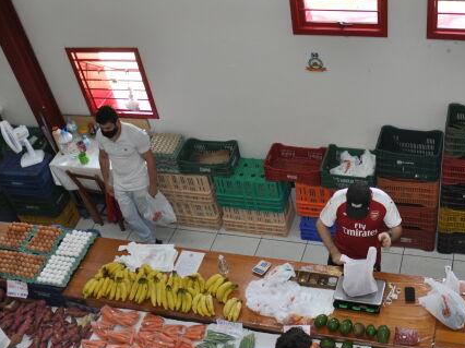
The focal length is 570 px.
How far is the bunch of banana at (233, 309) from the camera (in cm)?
532.8
